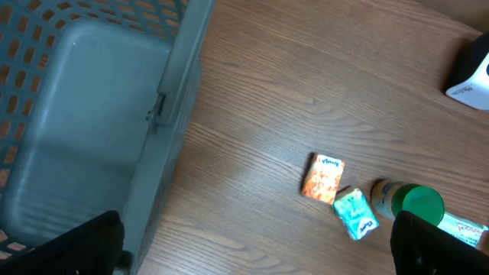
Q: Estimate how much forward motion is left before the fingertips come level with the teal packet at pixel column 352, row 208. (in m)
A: 0.247
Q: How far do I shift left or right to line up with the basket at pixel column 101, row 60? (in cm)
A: left: 23.3
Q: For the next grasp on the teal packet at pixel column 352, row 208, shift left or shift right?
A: right
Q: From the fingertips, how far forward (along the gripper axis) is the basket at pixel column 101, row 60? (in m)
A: 0.340
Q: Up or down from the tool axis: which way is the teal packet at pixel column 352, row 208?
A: down
